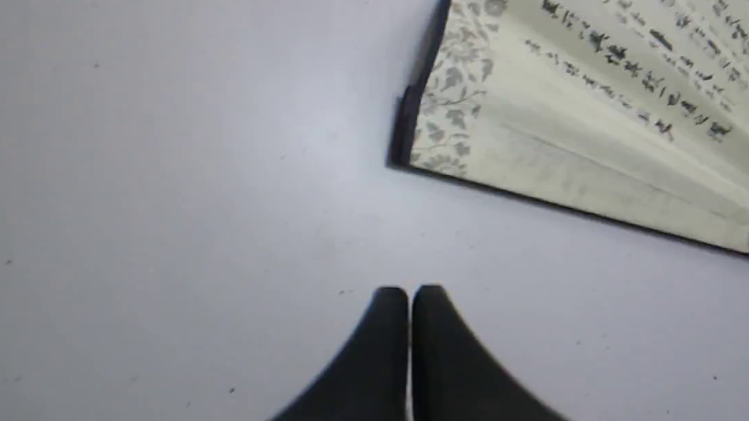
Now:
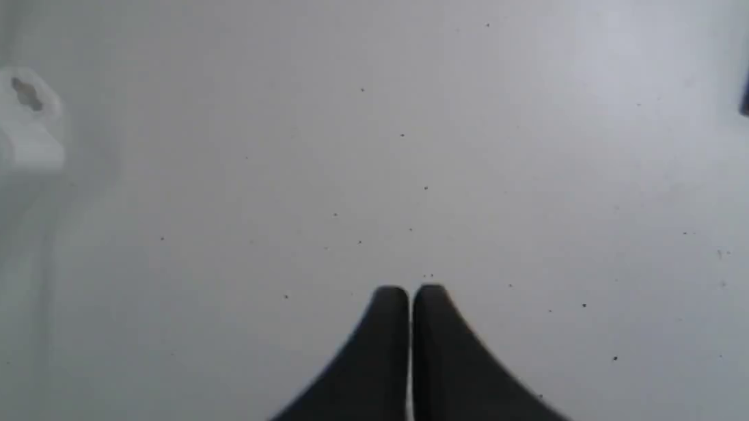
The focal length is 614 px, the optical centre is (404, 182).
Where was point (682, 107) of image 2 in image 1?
[329, 160]
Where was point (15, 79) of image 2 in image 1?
out of view
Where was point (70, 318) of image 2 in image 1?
out of view
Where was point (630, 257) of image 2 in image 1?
[283, 324]
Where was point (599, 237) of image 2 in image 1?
[247, 304]
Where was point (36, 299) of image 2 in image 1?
out of view
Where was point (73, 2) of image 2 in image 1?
out of view
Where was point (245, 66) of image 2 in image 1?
out of view
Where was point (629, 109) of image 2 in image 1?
[274, 162]
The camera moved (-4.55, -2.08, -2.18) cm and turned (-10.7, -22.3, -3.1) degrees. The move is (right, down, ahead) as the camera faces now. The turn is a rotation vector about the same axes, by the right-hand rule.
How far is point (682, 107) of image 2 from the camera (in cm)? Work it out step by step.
In image 1: (329, 160)
Lens distortion: small
Without the rotation = (329, 160) rotated by (10.7, 22.3, 3.1) degrees = (579, 42)
Shift in x = 579 - 682 = -103 px
Pixels from centre = 579 - 404 = 175 px
Depth = (focal length * move right - pixels from centre * move ahead) / shift = (614 * (-4.55) - 175 * (-2.18)) / (-103) = (-2793.7 - (-381.5)) / (-103) = -2412.2 / (-103) = 23.4 cm
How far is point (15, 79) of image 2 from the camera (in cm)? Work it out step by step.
In image 1: out of view, so can't triangulate
Depth by eye ≈ 23.7 cm
